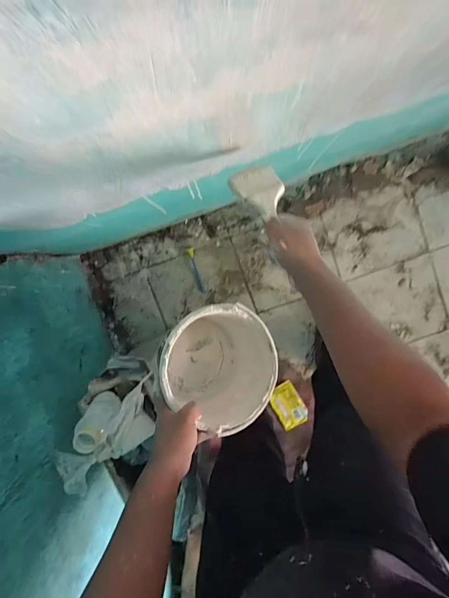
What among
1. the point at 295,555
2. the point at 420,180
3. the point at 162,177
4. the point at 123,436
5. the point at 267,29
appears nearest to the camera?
the point at 267,29

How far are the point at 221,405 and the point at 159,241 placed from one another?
2.361 feet

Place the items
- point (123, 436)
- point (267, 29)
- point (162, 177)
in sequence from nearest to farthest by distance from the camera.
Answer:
point (267, 29), point (162, 177), point (123, 436)

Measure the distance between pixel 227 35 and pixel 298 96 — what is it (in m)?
0.195

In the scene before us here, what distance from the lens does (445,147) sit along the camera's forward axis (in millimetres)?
1134

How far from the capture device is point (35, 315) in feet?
2.562

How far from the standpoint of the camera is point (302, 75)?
14.90 inches

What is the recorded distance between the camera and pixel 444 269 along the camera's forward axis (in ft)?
3.898

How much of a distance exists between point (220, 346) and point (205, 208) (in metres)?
0.601

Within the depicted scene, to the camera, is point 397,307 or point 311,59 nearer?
point 311,59

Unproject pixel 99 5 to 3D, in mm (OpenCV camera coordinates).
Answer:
(-71, -166, 197)

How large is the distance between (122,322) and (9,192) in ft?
2.641

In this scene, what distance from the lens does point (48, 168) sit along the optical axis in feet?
1.290

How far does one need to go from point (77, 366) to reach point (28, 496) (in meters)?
0.341

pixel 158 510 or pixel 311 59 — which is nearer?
pixel 311 59

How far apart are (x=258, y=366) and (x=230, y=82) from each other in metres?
0.406

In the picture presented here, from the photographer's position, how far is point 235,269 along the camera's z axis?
116.3 centimetres

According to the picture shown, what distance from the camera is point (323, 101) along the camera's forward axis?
481 mm

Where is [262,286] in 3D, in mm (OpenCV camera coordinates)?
(129, -41, 1169)

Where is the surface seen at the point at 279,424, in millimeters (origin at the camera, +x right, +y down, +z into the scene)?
(191, 437, 1214)

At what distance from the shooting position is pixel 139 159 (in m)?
0.454

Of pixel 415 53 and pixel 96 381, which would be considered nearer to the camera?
pixel 415 53

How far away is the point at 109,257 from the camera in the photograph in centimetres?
115.0
